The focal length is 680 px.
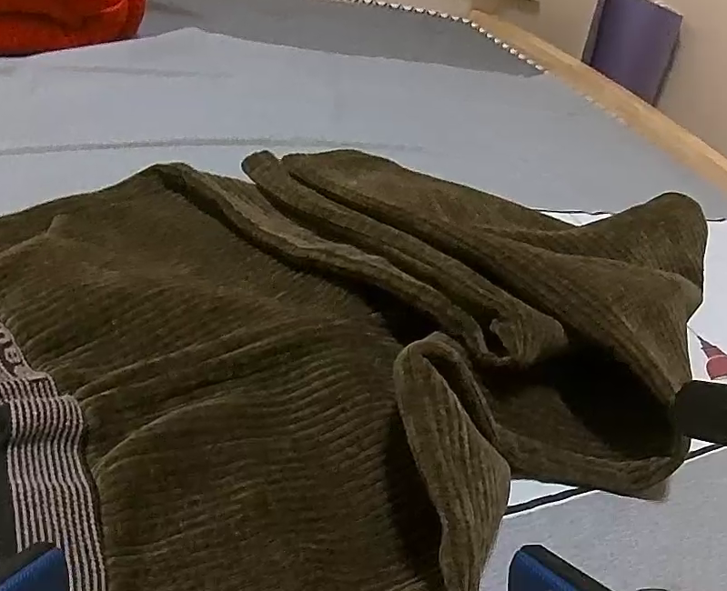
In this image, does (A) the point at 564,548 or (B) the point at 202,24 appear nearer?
(A) the point at 564,548

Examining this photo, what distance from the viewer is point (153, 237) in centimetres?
47.0

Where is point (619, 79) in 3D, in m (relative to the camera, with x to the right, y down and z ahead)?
(0.607, -0.520, 1.468)

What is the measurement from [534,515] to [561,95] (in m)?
0.991

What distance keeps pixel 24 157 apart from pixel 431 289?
0.391m

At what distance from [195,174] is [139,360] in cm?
22.2

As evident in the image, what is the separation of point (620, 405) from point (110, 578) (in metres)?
0.311

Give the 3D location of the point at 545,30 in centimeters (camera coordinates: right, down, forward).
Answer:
(48.2, -69.8, 163.4)

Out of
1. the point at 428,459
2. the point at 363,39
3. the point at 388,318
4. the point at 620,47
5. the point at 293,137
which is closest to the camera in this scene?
the point at 428,459

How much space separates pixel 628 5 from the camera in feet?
4.551

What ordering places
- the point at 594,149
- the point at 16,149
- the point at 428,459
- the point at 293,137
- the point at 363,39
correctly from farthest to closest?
the point at 363,39
the point at 594,149
the point at 293,137
the point at 16,149
the point at 428,459

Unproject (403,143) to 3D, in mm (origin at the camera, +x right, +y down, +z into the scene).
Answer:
(47, -174, 759)

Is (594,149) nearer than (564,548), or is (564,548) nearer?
(564,548)

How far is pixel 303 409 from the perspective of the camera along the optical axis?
0.346 meters

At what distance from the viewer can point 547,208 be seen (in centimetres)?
71.6

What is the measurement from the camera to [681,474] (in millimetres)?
411

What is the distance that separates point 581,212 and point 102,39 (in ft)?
2.093

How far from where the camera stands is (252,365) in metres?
0.362

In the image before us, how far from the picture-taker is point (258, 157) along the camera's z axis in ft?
1.845

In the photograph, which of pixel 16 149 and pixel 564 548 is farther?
pixel 16 149

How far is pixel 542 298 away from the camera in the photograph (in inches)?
15.57

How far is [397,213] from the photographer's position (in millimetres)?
463

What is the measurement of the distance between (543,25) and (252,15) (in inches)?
33.66
